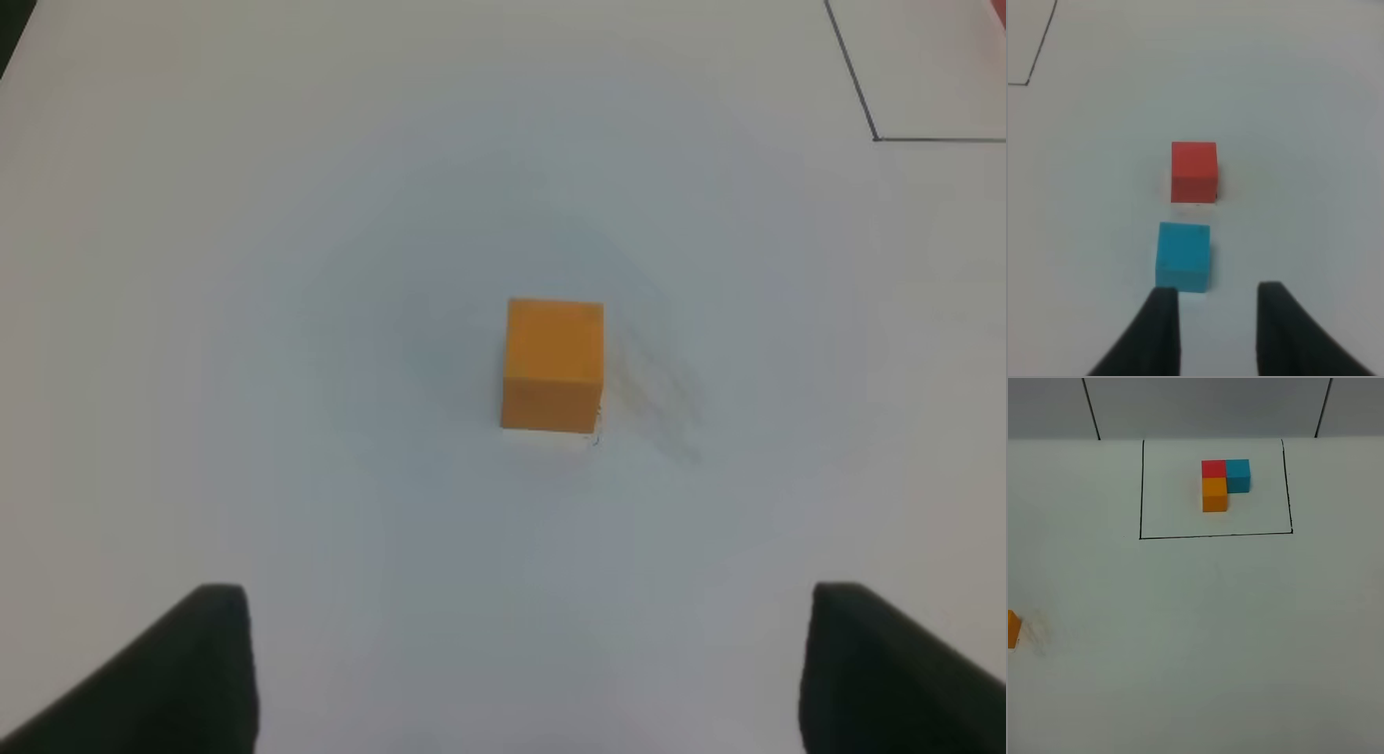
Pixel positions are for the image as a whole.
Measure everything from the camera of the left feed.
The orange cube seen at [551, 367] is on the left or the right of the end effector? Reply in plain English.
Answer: Right, that's it.
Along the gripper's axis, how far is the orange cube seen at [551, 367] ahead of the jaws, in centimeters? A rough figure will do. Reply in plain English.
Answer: 22 cm from the fingertips.
